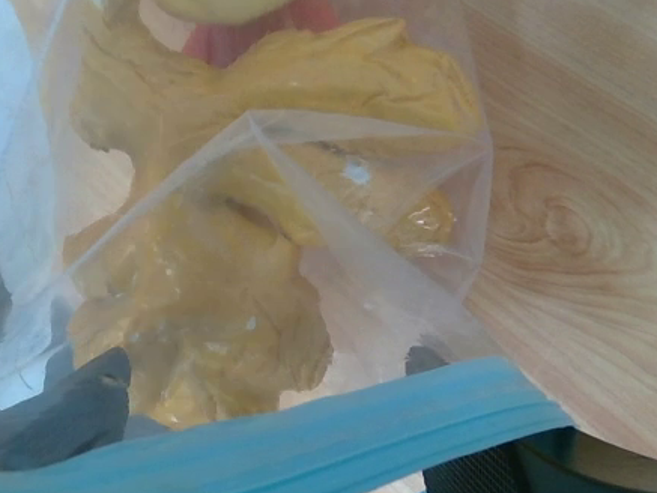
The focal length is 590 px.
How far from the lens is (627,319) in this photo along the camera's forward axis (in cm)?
16.7

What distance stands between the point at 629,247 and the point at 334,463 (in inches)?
4.73

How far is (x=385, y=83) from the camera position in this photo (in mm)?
137

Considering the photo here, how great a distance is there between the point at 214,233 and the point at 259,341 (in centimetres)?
2.7

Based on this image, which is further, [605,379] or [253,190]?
[605,379]

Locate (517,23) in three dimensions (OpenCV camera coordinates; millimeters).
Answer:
(49, -58, 160)

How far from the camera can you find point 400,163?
0.14m

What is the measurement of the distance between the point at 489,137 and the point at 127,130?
3.86 inches

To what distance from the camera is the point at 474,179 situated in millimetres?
172

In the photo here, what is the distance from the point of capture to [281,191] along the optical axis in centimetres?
13.3

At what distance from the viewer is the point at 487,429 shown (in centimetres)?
8.8

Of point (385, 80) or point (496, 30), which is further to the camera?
point (496, 30)

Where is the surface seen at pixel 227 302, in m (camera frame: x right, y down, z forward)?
(-0.023, 0.013, 0.130)

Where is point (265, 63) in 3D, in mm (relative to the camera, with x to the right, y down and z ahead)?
(-15, -42, 135)

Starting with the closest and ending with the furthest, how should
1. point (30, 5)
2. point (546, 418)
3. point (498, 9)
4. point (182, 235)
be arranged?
point (546, 418) < point (182, 235) < point (498, 9) < point (30, 5)

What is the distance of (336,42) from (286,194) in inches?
1.44

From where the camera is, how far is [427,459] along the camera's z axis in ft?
0.27

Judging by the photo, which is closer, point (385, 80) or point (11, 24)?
point (385, 80)

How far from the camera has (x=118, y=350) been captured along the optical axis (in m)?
0.13

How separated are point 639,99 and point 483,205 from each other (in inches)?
1.80

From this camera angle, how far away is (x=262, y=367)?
13.3 centimetres

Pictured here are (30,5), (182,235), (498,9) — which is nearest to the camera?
(182,235)

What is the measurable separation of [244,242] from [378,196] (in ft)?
0.12
